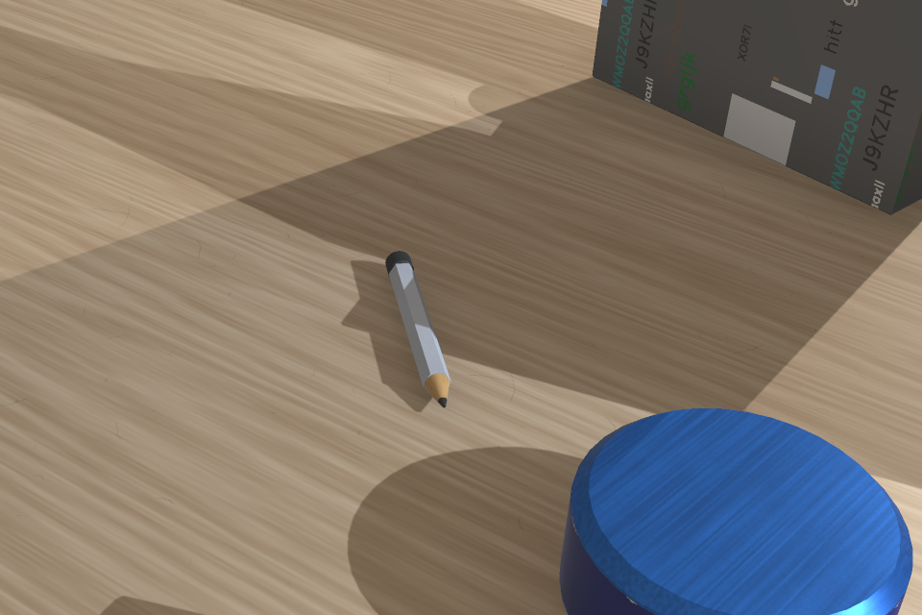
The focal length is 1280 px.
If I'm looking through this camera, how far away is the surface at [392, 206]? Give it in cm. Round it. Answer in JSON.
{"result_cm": 51}

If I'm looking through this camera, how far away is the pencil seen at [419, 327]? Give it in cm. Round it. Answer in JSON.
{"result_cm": 42}

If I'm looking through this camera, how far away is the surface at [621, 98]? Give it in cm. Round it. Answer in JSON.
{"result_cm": 61}

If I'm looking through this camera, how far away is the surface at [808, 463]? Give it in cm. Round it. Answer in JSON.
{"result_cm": 33}

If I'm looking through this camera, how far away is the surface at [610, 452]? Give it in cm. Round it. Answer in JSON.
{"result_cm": 33}

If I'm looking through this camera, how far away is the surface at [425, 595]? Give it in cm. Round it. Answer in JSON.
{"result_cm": 33}

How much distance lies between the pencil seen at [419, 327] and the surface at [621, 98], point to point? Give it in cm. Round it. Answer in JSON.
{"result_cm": 23}

